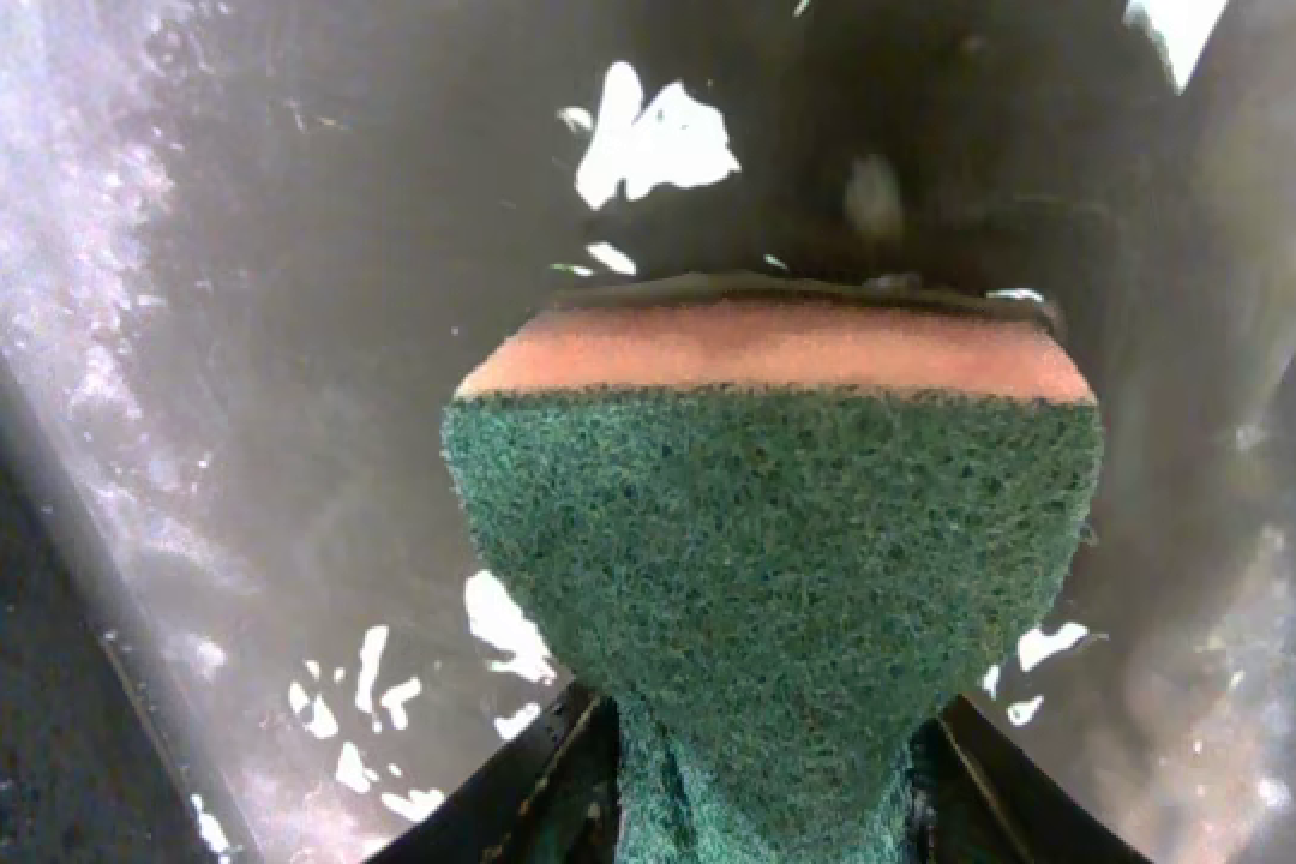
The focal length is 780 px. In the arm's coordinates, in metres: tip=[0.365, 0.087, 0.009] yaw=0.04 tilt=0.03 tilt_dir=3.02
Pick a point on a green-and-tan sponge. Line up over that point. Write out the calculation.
Green-and-tan sponge: pixel (778, 553)
Where the gripper would land: (757, 714)
Error right in the picture ≈ 0.002 m
Error up in the picture ≈ 0.033 m
Picture right, in the arm's axes = (cos(yaw), sin(yaw)) = (cos(0.04), sin(0.04)) = (0.999, 0.040)
Picture up, in the arm's axes = (-sin(yaw), cos(yaw)) = (-0.040, 0.999)
Move = error right · picture right + error up · picture up = 0.002 · (0.999, 0.040) + 0.033 · (-0.040, 0.999) = (0.001, 0.033) m
Target = tip + move = (0.365, 0.087) + (0.001, 0.033) = (0.366, 0.120) m
Length of the move = √(0.001² + 0.033²) = 0.033 m
Lined up before moving (within 0.02 m)? 0.033 ≥ 0.02, so no
